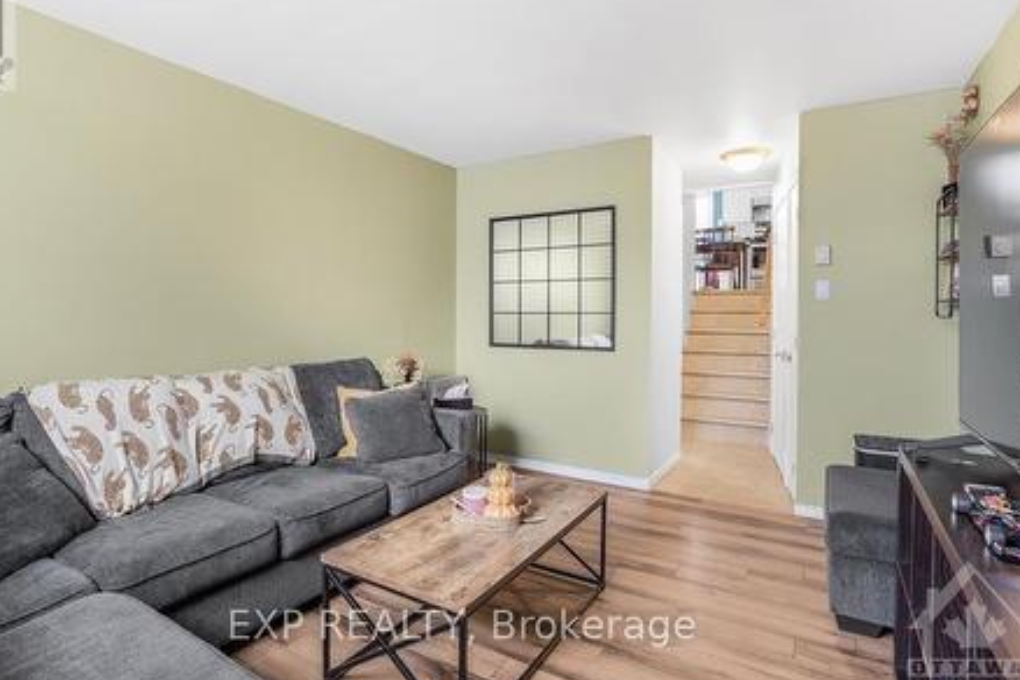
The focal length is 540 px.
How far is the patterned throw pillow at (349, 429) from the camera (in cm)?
290.4
